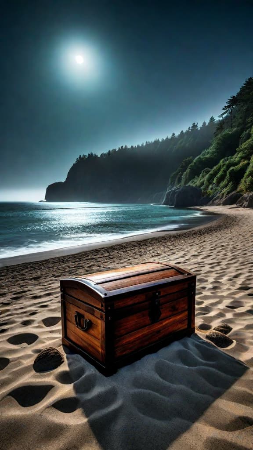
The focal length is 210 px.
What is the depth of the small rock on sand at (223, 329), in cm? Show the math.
Edge pixels: (215, 327), (229, 333)
Actual size ≈ 21.3 cm
Size in the image = √((229 - 215)² + (333 - 327)²) = 15 px
Distance = focal length × actual size / size in the image = 210 × 21.3 / 15 = 298.2 cm
